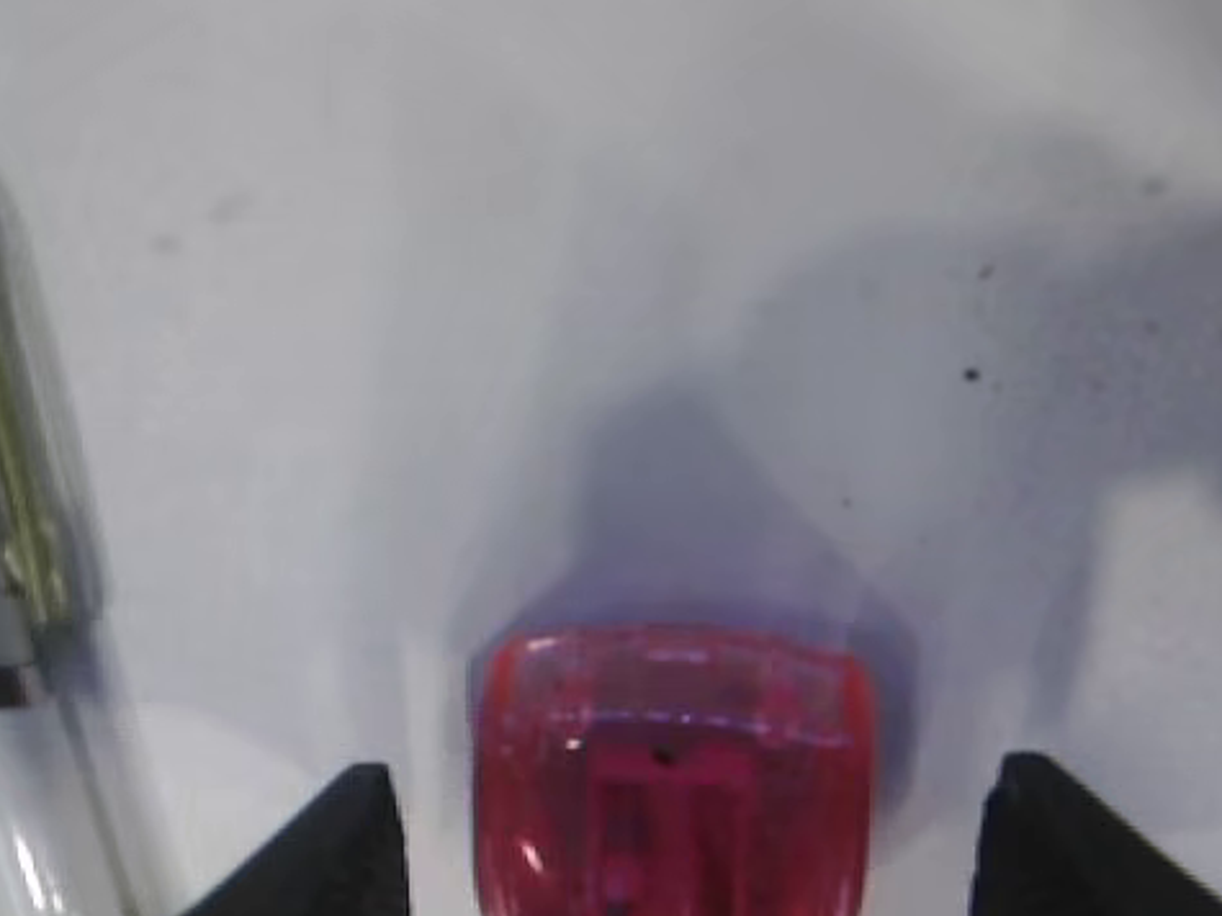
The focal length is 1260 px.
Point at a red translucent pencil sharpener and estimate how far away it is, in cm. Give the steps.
Pixel: (675, 783)
Edge pixels: (477, 840), (868, 840)
Apparent span = 868 - 477 = 391 px
Actual span: about 3.6 cm
Depth = focal length * actual span / apparent span = 1260 * 3.6 / 391 = 11.6 cm
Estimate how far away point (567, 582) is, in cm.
12.5
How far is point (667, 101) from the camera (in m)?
0.110
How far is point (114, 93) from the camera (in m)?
0.112
